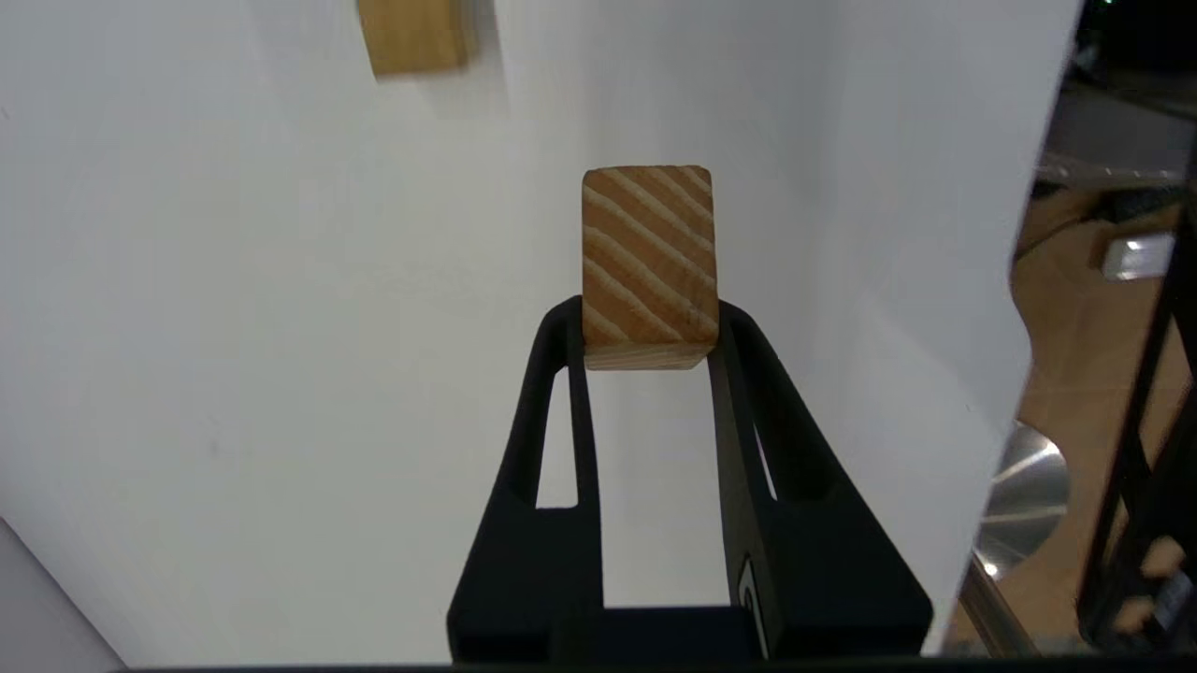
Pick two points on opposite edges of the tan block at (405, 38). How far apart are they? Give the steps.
True span ≈ 3.4 cm
Endpoints: (365, 38), (472, 38)
Apparent span = 472 - 365 = 107 px
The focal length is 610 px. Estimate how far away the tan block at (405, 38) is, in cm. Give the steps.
Depth = focal length · true span / apparent span = 610 · 3.4 / 107 = 19.4 cm
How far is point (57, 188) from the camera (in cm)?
26.2
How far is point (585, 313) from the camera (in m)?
0.109
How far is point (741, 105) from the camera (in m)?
0.238
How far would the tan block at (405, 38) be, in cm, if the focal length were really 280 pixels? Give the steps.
Depth = focal length · true span / apparent span = 280 · 3.4 / 107 = 8.9 cm
